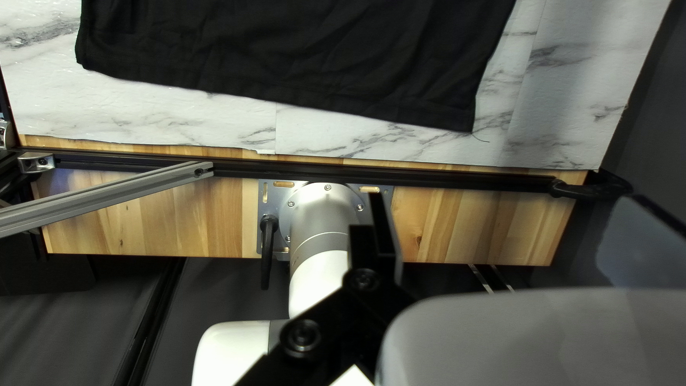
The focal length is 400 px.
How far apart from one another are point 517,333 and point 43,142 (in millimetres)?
577

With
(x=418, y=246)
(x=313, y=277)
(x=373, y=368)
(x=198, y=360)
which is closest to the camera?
(x=373, y=368)

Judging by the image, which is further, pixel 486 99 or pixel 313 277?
pixel 486 99

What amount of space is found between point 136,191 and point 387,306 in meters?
0.412

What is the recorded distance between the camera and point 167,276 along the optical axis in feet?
3.355

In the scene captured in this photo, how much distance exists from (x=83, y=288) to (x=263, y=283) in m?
0.466

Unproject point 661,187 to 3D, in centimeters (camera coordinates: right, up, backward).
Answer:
(42.7, 0.7, -55.6)

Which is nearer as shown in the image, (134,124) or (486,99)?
(134,124)

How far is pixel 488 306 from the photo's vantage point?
0.078 metres

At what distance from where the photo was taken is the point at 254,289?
3.327 feet

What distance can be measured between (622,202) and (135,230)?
1.856ft

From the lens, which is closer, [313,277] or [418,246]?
[313,277]

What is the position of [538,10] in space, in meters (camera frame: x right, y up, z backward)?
(0.228, 0.214, -0.484)

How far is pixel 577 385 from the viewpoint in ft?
0.209

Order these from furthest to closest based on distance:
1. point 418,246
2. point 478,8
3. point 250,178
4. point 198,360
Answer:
point 418,246 > point 250,178 > point 478,8 > point 198,360

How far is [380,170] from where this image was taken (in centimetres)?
55.0

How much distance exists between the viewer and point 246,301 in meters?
0.981

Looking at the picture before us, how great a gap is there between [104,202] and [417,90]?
1.238 ft

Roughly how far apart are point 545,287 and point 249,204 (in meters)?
0.516

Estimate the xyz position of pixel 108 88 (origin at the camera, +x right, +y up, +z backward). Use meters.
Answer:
(-0.274, 0.122, -0.462)

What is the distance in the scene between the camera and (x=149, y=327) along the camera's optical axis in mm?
873

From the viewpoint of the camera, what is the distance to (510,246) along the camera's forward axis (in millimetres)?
644

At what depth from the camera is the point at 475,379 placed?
0.066 meters
